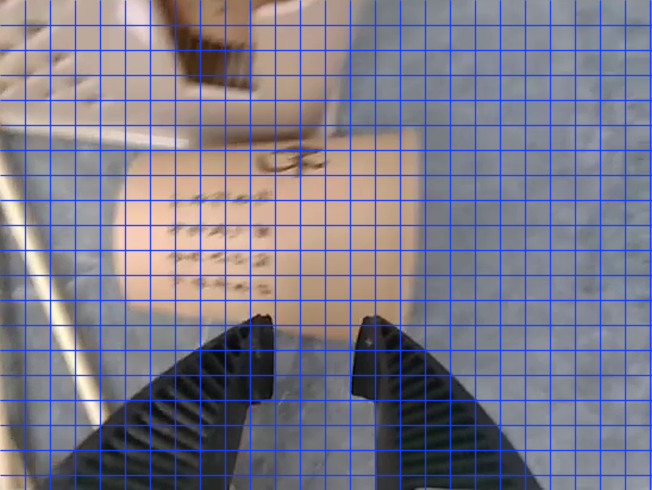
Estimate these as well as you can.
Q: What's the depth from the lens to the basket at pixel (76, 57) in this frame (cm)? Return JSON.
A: {"result_cm": 15.4}
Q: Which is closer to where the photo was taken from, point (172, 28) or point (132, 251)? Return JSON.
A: {"result": "point (172, 28)"}
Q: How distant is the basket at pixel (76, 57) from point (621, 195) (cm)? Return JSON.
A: {"result_cm": 21.6}
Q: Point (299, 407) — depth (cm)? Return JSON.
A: {"result_cm": 21.4}
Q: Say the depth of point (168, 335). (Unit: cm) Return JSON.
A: {"result_cm": 21.3}
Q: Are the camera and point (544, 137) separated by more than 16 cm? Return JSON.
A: {"result": true}
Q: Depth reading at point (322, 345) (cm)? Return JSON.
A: {"result_cm": 21.8}
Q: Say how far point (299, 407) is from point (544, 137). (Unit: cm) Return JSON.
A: {"result_cm": 15.4}
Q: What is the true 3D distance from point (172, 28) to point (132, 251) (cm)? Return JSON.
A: {"result_cm": 7.3}
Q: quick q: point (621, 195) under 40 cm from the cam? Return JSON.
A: {"result": true}
